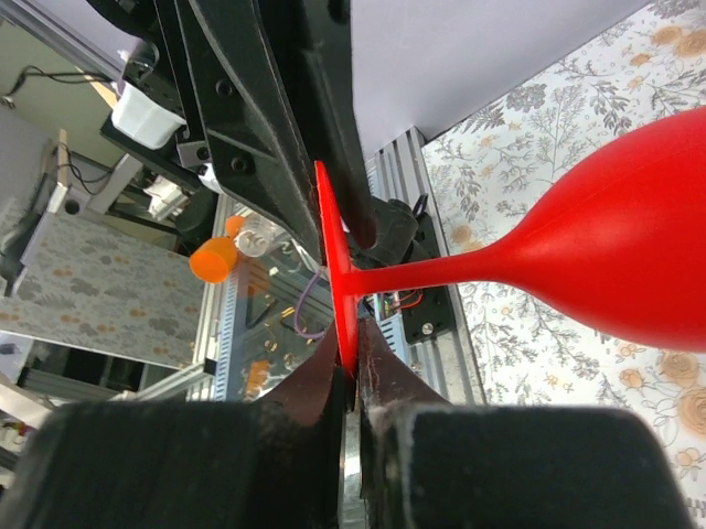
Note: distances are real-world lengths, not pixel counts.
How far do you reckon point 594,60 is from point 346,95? The real-world distance between point 594,60 and point 346,95 is approximately 0.596 meters.
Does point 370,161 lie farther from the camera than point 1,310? No.
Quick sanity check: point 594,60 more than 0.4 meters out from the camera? Yes.
